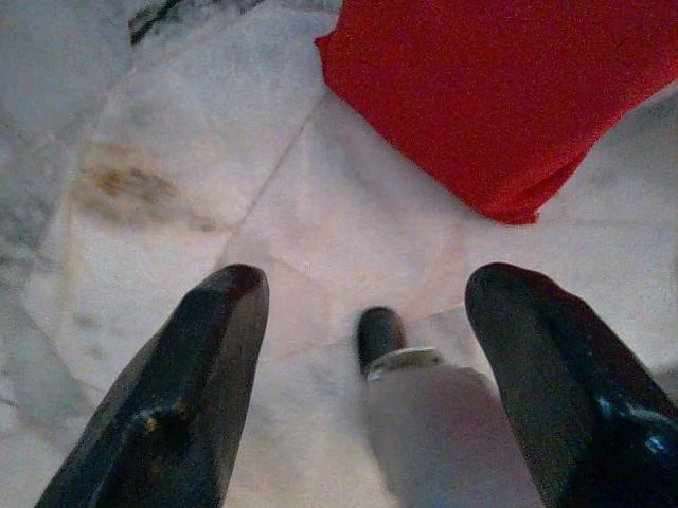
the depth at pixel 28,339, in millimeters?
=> Around 643 millimeters
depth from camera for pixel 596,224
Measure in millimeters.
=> Around 626 millimeters
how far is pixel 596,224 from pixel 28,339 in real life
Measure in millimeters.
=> Around 876 millimeters
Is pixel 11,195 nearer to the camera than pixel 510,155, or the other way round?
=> Pixel 510,155
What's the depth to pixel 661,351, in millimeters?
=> Around 622 millimeters
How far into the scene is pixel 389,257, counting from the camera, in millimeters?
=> Around 626 millimeters
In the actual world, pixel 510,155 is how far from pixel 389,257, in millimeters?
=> Around 221 millimeters
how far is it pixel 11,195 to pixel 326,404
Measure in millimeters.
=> Around 571 millimeters
